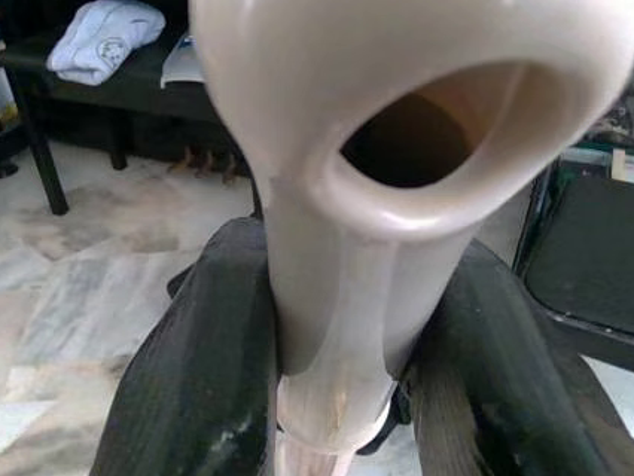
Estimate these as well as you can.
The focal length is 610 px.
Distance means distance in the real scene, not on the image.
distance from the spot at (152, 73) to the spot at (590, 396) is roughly 119.1 cm
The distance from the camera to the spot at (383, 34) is 5.3 cm.
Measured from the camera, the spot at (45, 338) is 123.4 cm away.
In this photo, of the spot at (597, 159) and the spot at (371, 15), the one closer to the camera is the spot at (371, 15).
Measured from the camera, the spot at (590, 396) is 6.4 cm away.
